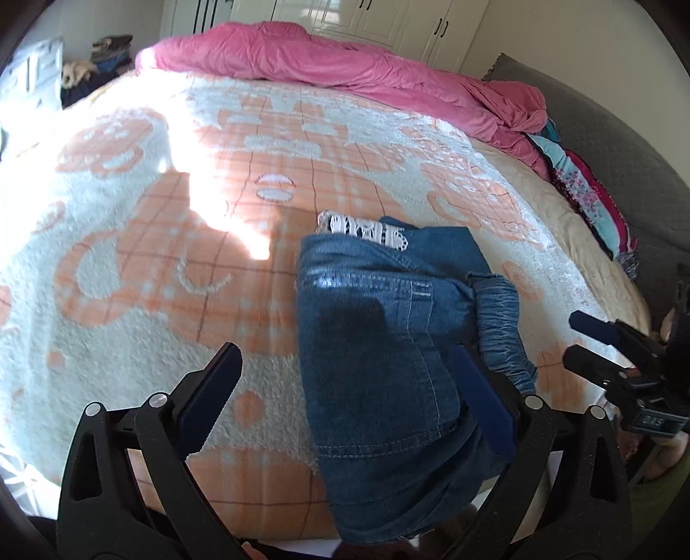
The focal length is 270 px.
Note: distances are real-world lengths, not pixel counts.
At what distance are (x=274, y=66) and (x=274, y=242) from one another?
66.8 cm

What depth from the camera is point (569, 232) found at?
0.50 meters

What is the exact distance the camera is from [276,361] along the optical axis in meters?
0.15

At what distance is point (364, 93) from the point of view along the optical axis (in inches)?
25.76

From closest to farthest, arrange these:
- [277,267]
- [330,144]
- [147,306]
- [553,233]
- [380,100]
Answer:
[147,306], [277,267], [330,144], [553,233], [380,100]

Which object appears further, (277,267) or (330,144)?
(330,144)

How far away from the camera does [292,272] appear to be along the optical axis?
7.79 inches

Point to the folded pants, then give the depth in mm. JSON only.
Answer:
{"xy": [383, 344], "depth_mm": 139}

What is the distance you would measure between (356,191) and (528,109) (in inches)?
44.33

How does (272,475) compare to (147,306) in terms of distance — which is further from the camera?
(147,306)

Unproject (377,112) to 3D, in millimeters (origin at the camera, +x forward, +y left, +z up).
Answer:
(568, -82, 403)

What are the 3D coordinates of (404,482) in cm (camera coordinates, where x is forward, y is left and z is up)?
(9.5, -2.8, -9.9)

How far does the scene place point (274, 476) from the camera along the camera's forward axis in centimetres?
11.3

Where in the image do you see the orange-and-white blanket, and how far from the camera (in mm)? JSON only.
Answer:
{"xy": [151, 215], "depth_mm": 191}

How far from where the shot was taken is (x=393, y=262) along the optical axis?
0.17 metres

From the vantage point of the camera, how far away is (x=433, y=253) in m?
0.21

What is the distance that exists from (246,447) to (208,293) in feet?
0.34

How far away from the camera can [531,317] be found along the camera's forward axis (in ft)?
0.78

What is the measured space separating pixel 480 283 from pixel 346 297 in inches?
3.69
